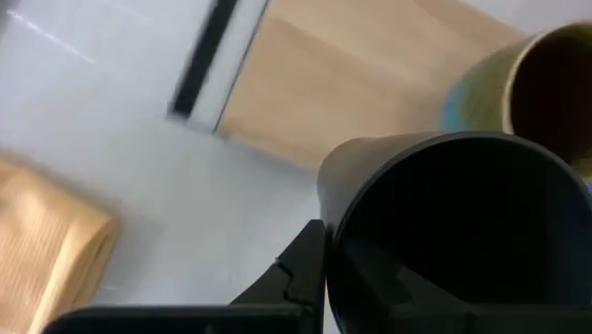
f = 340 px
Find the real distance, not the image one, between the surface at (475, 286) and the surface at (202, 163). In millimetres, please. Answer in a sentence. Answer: Between the surface at (475, 286) and the surface at (202, 163), the distance is 296 millimetres.
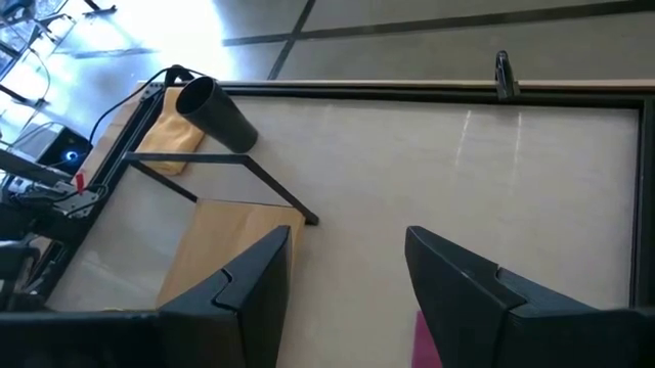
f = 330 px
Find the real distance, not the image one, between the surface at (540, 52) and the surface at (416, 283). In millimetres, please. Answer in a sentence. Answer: Between the surface at (540, 52) and the surface at (416, 283), the distance is 1776 millimetres.
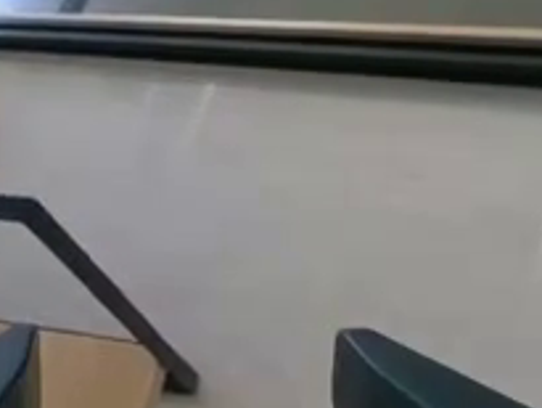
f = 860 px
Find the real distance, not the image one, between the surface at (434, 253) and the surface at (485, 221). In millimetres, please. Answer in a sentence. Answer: Between the surface at (434, 253) and the surface at (485, 221), the distance is 31 millimetres.
